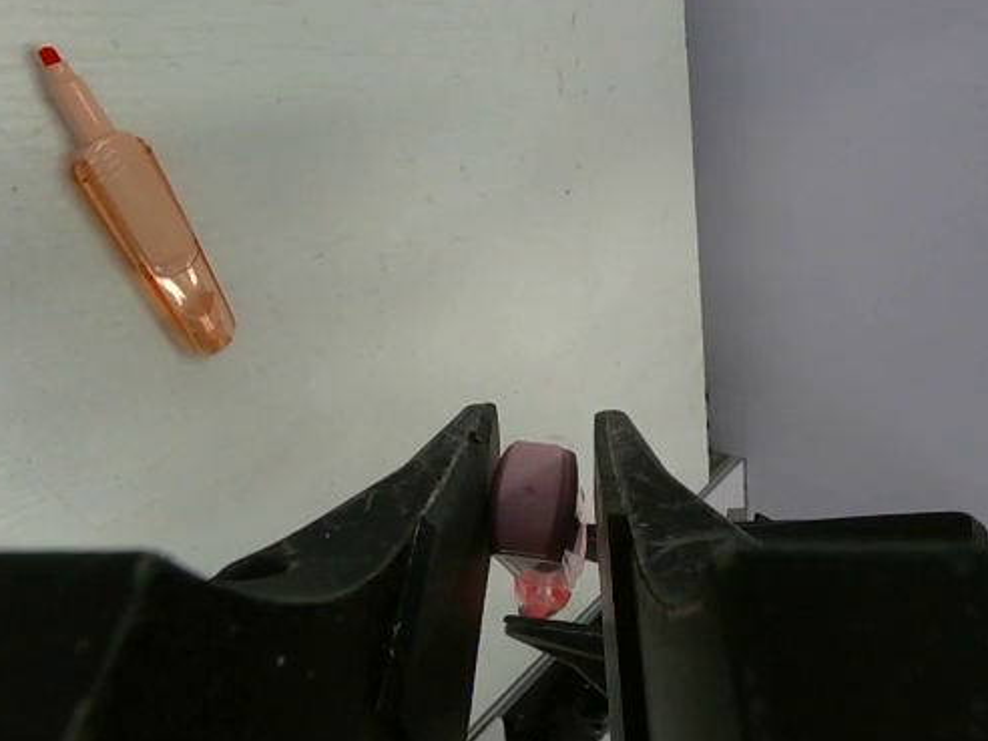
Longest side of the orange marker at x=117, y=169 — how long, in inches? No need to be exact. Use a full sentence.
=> The length of the orange marker at x=117, y=169 is about 5 inches.
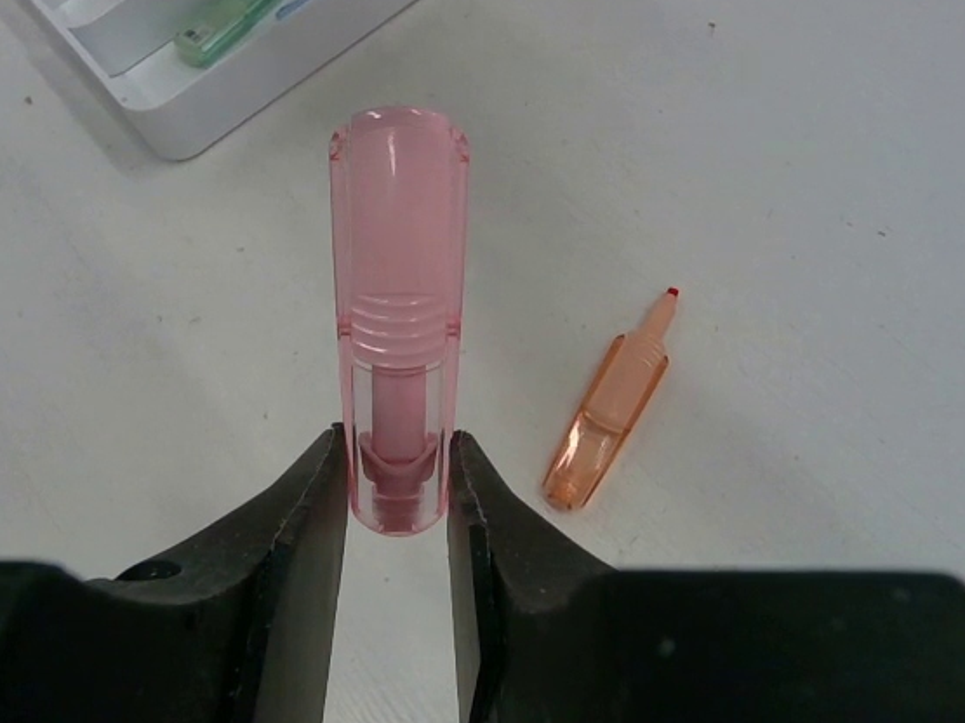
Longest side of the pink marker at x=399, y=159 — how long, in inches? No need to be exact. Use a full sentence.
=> The length of the pink marker at x=399, y=159 is about 3 inches.
